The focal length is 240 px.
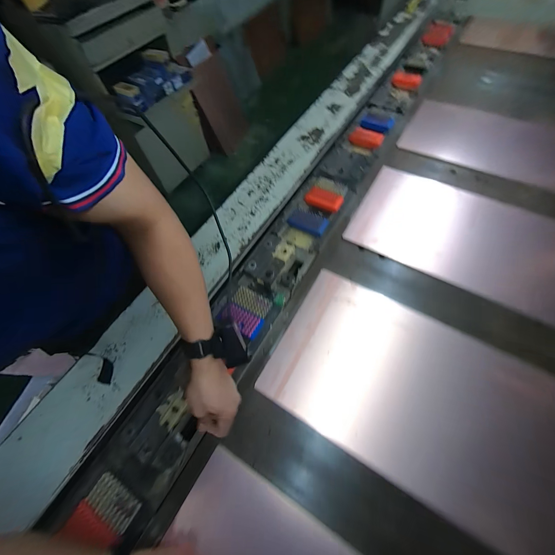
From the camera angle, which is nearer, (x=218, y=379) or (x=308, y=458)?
(x=218, y=379)

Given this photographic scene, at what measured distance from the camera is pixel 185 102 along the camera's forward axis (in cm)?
166.2

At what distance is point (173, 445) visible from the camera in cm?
52.3

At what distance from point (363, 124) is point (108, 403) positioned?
1.199m

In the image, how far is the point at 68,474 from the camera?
0.453 m

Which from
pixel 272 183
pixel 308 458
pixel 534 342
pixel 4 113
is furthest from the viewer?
pixel 272 183

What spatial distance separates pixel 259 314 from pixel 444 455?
46.1 cm

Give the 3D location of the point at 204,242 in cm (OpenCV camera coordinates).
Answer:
(-20.5, -9.8, 68.5)

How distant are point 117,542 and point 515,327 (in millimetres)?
912

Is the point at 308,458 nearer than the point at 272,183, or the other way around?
the point at 308,458

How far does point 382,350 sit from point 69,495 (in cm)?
71.2

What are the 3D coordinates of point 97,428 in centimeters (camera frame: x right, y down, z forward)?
(-36.2, 30.3, 49.1)

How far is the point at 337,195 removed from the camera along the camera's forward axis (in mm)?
794

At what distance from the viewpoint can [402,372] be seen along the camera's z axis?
0.543m

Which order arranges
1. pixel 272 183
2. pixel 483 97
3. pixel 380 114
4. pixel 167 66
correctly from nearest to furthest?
pixel 272 183
pixel 380 114
pixel 483 97
pixel 167 66

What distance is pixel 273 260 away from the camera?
706 mm

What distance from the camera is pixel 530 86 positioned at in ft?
3.514

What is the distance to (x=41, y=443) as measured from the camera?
486mm

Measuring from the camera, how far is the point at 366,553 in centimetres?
40.0

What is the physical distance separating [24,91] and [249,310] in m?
0.516

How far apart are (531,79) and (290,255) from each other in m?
1.403

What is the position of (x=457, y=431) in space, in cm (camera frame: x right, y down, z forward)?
(34.6, 29.5, 46.1)

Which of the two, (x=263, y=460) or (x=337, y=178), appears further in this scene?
(x=337, y=178)
